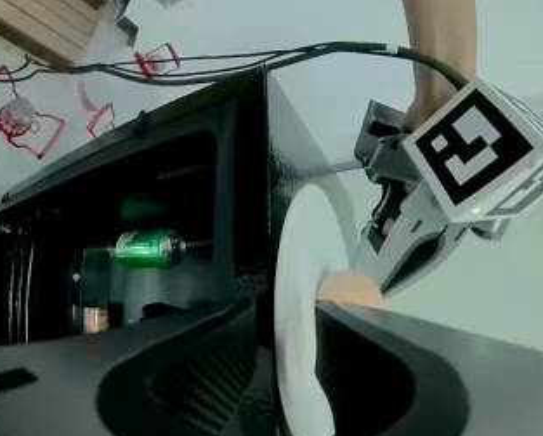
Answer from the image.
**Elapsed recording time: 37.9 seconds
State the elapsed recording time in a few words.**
37.9 seconds

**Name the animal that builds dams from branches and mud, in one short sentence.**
Beavers build dams from branches and mud.

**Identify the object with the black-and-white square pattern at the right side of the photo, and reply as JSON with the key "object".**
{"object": "hand-held gripper with a square marker on it"}

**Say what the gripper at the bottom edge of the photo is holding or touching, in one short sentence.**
The gripper is holding a white plate.

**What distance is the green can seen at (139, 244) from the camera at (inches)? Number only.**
15.3

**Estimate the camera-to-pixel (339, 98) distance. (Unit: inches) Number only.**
25.8

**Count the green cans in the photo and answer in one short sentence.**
There is one green can.

